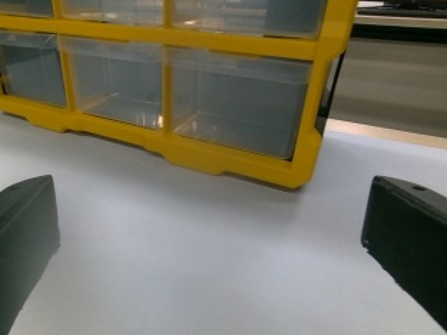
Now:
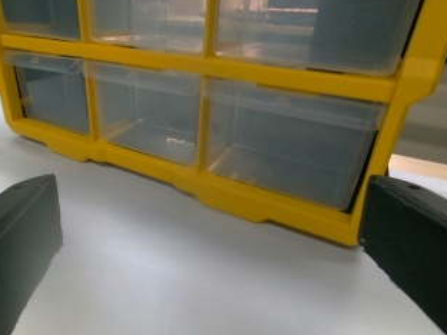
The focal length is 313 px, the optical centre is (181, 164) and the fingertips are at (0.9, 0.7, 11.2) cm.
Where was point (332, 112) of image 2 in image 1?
[270, 71]
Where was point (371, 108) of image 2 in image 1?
[300, 65]
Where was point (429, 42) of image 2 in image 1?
[339, 6]
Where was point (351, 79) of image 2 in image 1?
[283, 41]
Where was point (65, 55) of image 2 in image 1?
[39, 31]
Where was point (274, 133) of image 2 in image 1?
[227, 94]
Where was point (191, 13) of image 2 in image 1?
out of view
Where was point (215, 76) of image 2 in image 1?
[174, 45]
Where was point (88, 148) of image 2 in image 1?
[65, 118]
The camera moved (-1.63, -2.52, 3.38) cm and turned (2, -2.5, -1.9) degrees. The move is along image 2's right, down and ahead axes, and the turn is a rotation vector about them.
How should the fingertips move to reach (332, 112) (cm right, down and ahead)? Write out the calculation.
In image 1: (270, 71)
Lens distortion: small
With the camera's turn undone = (270, 71) rotated by (-2, 2.5, 1.9) degrees = (287, 85)
Disparity in x = 287 − 332 = -45 px
Pixels from centre = 287 − 181 = 106 px
Depth = (focal length × move right − pixels from centre × move ahead) / disparity = (313 × (-1.63) − 106 × 3.38) / (-45) = (-510.19 − 358.28) / (-45) = -868.47 / (-45) = 19.3 cm
Right of the camera = (x − centre x) × depth / focal length = (332 − 181) × 19.3 / 313 = 9.3 cm
Down from the camera = (y − centre y) × depth / focal length = (112 − 164) × 19.3 / 313 = -3.2 cm
From the fingertips = (right, down, depth) − fingertips = (9.3, -3.2, 19.3) − (0.9, 0.7, 11.2) = (8.4, -3.9, 8.1) cm
Would the fingertips close on that exact spot? no
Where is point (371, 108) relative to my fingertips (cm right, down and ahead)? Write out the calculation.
In image 1: (300, 65)
Lens distortion: small
With the camera's turn undone = (300, 65) rotated by (-2, 2.5, 1.9) degrees = (318, 79)
Disparity in x = 318 − 371 = -53 px
Pixels from centre = 318 − 181 = 137 px
Depth = (focal length × move right − pixels from centre × move ahead) / disparity = (313 × (-1.63) − 137 × 3.38) / (-53) = (-510.19 − 463.06) / (-53) = -973.25 / (-53) = 18.4 cm
Right of the camera = (x − centre x) × depth / focal length = (371 − 181) × 18.4 / 313 = 11.2 cm
Down from the camera = (y − centre y) × depth / focal length = (108 − 164) × 18.4 / 313 = -3.3 cm
From the fingertips = (right, down, depth) − fingertips = (11.2, -3.3, 18.4) − (0.9, 0.7, 11.2) = (10.3, -4.0, 7.2) cm
Would the fingertips close on that exact spot? no
